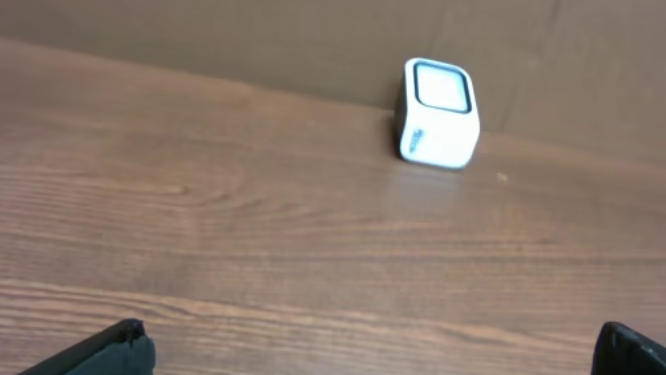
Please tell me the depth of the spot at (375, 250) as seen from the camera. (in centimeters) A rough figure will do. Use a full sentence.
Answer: From the viewpoint of this photo, the spot at (375, 250) is 37 centimeters away.
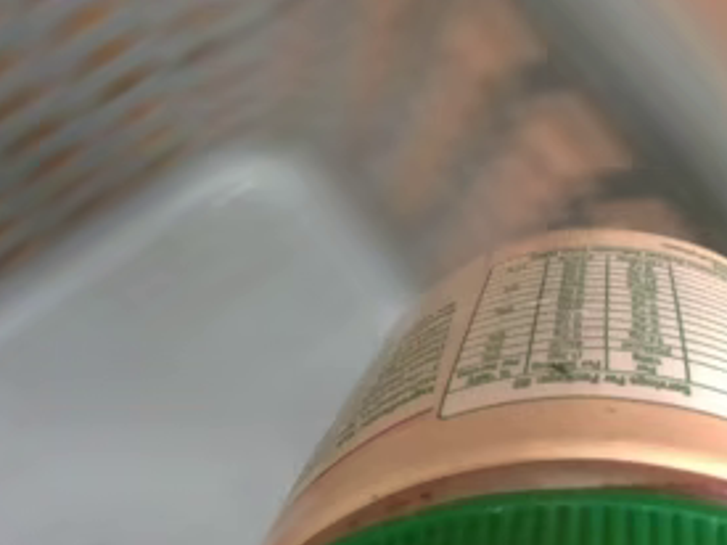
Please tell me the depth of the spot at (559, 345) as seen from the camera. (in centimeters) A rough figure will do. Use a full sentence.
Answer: From the viewpoint of this photo, the spot at (559, 345) is 8 centimeters away.
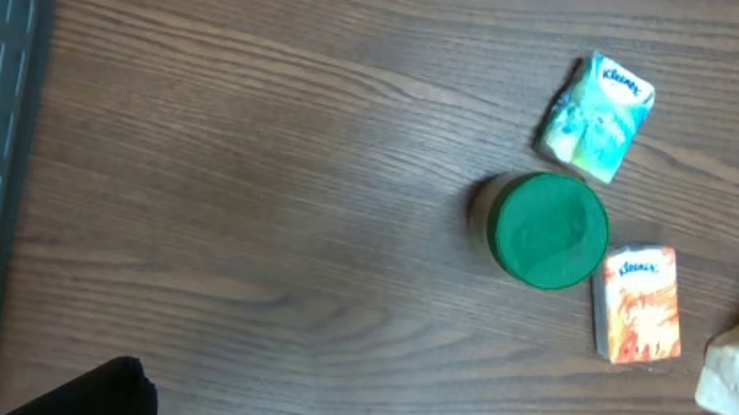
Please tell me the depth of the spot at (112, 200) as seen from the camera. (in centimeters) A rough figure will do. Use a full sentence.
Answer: From the viewpoint of this photo, the spot at (112, 200) is 39 centimeters away.
